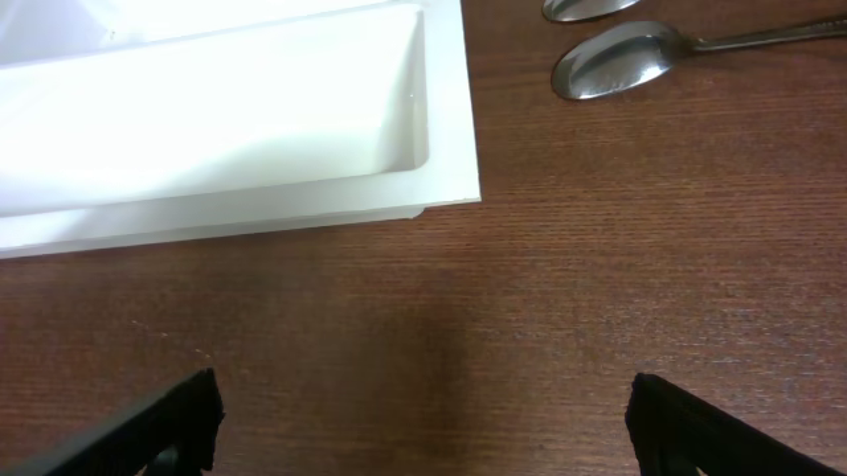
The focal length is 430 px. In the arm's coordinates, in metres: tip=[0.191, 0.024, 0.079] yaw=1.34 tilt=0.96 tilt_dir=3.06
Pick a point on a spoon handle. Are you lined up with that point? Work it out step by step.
Spoon handle: pixel (825, 28)
Where the gripper would land, going straight down: (462, 428)
Offset right in the picture: about 0.193 m
Offset up in the picture: about 0.185 m
Picture right, in the arm's axes = (cos(yaw), sin(yaw)) = (cos(1.34), sin(1.34)) = (0.229, 0.973)
Picture up, in the arm's axes = (-sin(yaw), cos(yaw)) = (-0.973, 0.229)
Move = offset right * picture right + offset up * picture up = 0.193 * (0.229, 0.973) + 0.185 * (-0.973, 0.229) = (-0.136, 0.230) m
Target = tip + move = (0.191, 0.024) + (-0.136, 0.230) = (0.055, 0.254) m
Length of the move = sqrt((-0.136)^2 + 0.230^2) = 0.267 m
Lined up (within 0.02 m)? 0.267 >= 0.02, so no
